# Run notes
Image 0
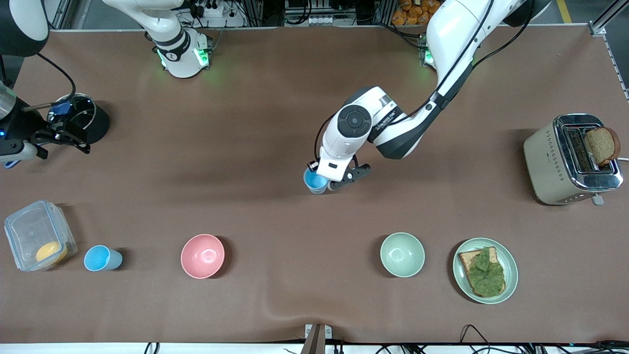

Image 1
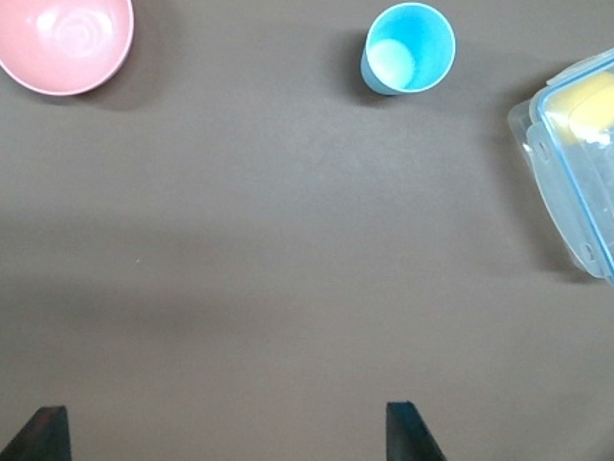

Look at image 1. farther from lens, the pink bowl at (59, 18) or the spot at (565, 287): The spot at (565, 287)
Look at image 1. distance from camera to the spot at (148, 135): 0.530 m
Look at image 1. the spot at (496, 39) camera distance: 0.553 m
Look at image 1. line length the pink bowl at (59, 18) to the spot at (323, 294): 0.379 m
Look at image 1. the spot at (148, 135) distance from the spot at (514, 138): 0.373 m
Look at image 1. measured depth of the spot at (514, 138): 0.564 m
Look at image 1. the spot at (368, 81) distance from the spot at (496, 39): 0.141 m
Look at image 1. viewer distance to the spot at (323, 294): 0.560 m
